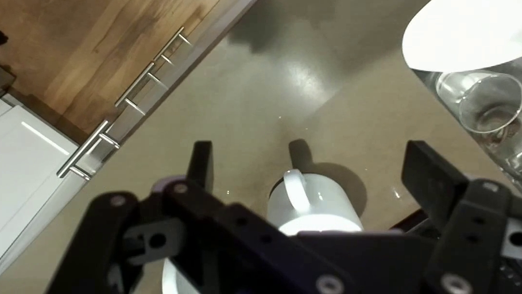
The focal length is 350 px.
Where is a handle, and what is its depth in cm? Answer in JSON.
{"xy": [294, 181], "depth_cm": 27.2}
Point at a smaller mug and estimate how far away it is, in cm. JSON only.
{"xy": [309, 205], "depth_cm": 27.9}
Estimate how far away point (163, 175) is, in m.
0.350
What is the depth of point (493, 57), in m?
0.407
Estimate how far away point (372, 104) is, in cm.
30.6
